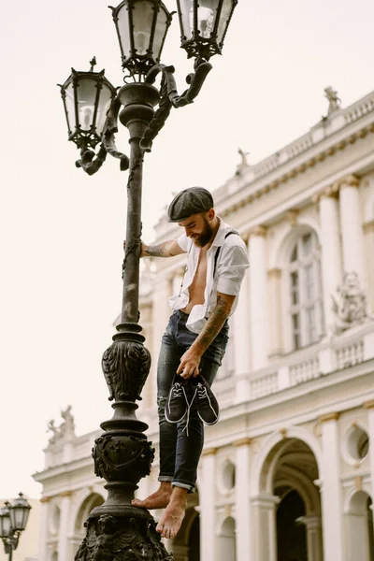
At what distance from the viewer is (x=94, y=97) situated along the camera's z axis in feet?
22.4

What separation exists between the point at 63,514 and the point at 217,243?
27599 mm

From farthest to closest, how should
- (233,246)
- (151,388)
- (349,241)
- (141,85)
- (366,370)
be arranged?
(151,388)
(349,241)
(366,370)
(141,85)
(233,246)

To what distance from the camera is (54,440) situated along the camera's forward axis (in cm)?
3200

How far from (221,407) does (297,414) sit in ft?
11.4

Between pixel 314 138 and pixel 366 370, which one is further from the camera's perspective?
pixel 314 138

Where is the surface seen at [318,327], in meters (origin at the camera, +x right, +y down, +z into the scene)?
(4.09, 1.47, 25.61)

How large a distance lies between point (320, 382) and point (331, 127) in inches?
371

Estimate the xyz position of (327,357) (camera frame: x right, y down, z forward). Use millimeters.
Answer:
(3523, 1931, 20609)

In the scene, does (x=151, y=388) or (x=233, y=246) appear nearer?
(x=233, y=246)

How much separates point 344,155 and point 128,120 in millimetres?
20551

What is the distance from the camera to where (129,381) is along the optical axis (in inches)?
189

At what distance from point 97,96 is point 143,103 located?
3.80ft

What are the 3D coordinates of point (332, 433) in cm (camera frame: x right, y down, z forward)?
(350, 368, 1980)

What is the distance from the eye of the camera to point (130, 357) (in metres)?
4.81

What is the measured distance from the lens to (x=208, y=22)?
575cm

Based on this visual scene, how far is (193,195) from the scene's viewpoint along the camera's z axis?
420 cm

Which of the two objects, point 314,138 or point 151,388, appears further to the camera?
point 151,388

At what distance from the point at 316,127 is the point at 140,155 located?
2185 centimetres

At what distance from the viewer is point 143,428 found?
15.9ft

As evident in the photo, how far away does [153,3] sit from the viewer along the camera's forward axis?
19.1 ft

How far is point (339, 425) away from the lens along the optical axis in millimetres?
19844

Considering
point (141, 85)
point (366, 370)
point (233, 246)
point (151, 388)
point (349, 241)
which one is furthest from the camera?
point (151, 388)
